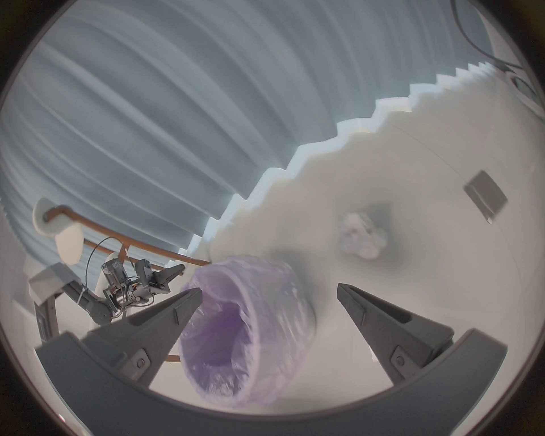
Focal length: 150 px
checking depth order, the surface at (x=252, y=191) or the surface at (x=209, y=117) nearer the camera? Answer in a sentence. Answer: In the depth comparison of the surface at (x=252, y=191) and the surface at (x=209, y=117), the closer one is the surface at (x=209, y=117).
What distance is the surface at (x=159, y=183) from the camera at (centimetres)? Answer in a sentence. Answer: The distance from the camera to the surface at (x=159, y=183) is 48.7 centimeters.
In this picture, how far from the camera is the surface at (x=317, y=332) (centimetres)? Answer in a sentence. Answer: From the lens, the surface at (x=317, y=332) is about 28.5 centimeters away.
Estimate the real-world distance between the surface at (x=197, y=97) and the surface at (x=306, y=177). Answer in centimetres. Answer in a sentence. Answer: The surface at (x=197, y=97) and the surface at (x=306, y=177) sit about 46.9 centimeters from each other.
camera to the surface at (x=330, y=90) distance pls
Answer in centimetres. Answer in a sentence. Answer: Looking through the camera, the surface at (x=330, y=90) is about 38.1 centimeters away.
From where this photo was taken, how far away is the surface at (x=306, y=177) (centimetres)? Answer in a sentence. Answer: The surface at (x=306, y=177) has a depth from the camera of 52.3 centimeters.
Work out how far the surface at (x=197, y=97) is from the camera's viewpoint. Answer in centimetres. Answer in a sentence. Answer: Along the camera's viewing axis, the surface at (x=197, y=97) is 36.3 centimeters out.
